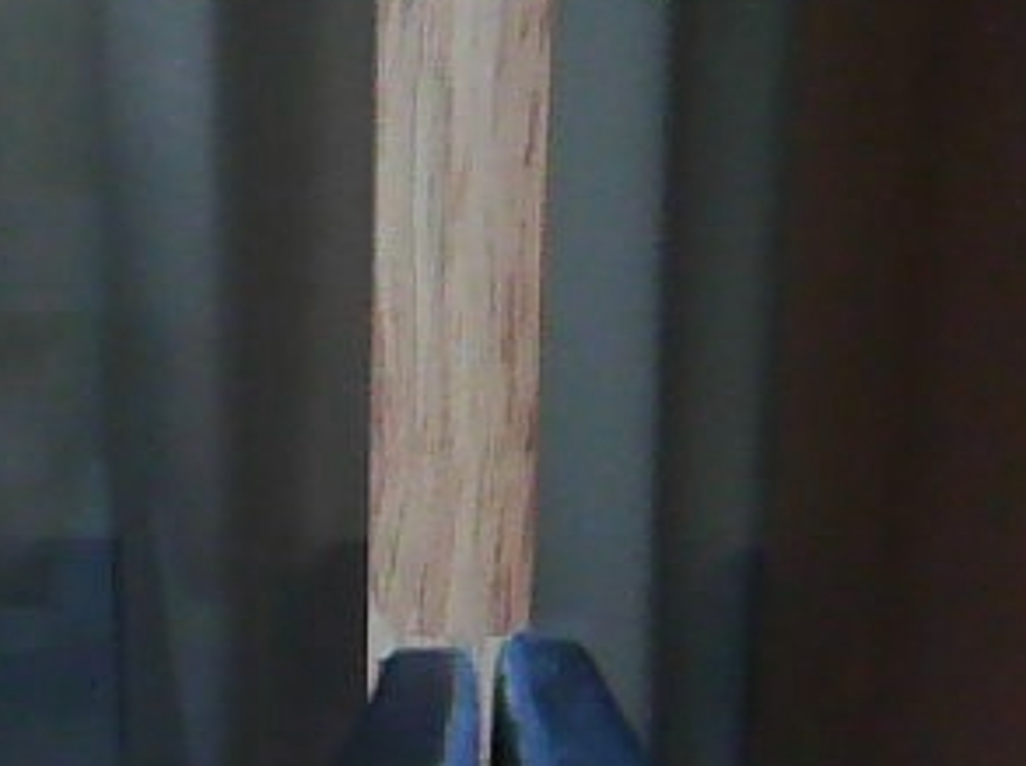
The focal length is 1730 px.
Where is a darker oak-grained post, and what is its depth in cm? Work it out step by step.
Pixel: (463, 82)
Endpoints: (374, 106), (546, 109)
Apparent size = √((546 − 374)² + (109 − 106)²) = 172 px
Actual size ≈ 1.8 cm
Distance from the camera = focal length × actual size / apparent size = 1730 × 1.8 / 172 = 18.1 cm
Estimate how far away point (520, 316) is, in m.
0.190
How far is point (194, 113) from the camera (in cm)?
58.7
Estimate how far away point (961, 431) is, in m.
0.485
